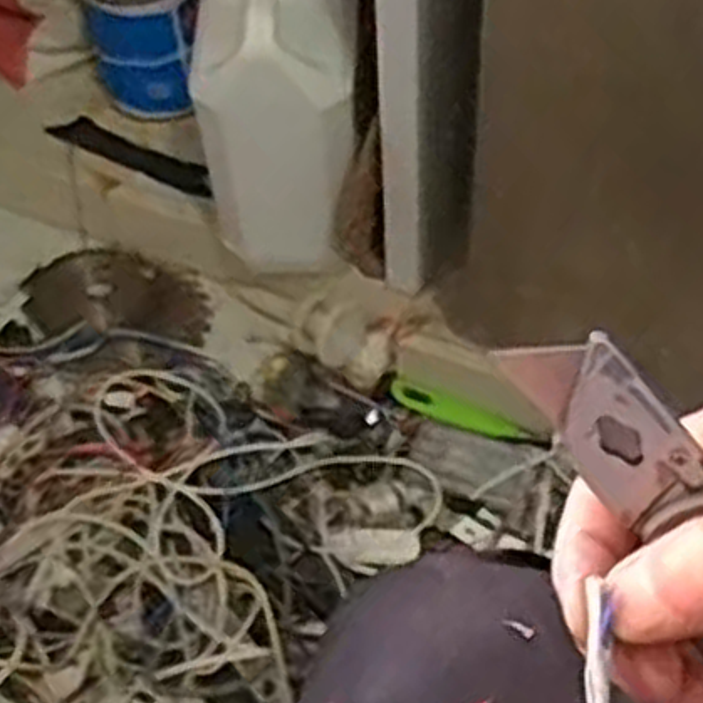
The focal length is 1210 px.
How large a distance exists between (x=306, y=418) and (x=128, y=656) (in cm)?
21.9

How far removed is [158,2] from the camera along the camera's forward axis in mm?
945

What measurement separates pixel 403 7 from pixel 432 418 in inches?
12.70

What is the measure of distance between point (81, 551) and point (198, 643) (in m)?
0.10

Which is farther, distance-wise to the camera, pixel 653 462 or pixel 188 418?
pixel 188 418

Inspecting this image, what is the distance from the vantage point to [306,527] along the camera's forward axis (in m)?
0.85

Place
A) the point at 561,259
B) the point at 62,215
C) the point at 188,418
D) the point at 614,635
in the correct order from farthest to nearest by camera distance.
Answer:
1. the point at 62,215
2. the point at 188,418
3. the point at 561,259
4. the point at 614,635

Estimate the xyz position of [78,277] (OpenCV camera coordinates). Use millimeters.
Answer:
(-222, -59, 997)

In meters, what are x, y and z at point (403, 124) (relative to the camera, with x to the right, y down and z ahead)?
(0.032, -0.139, 0.758)

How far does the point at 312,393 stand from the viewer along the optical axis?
91.2 cm

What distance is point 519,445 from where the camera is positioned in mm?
873

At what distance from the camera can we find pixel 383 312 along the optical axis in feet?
3.04

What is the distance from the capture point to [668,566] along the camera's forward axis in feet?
0.89

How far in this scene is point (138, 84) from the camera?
0.99m

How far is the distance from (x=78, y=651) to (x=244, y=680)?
0.12 meters

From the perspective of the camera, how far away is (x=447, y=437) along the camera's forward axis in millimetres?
887

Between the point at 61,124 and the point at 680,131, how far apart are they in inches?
23.07

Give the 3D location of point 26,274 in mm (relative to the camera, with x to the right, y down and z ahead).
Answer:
(-268, -62, 1013)

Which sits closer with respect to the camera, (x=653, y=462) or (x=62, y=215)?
(x=653, y=462)

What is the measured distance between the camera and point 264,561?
0.81 metres

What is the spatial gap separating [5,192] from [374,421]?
37.8 centimetres

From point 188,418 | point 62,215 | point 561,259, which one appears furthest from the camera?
point 62,215

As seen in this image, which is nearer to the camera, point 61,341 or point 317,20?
point 317,20
